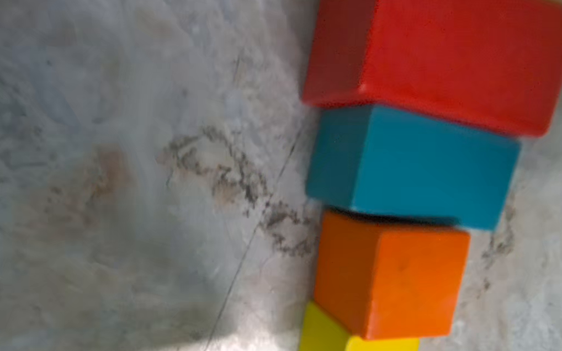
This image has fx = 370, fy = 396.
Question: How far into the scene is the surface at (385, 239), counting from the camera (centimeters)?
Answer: 10.0 cm

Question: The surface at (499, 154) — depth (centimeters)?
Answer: 11.6 cm

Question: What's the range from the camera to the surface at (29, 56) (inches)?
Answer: 3.4 in

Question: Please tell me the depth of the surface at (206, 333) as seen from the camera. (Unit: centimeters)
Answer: 11.1 cm

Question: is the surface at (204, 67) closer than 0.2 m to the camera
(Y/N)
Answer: Y

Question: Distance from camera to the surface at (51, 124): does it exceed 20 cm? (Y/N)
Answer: N

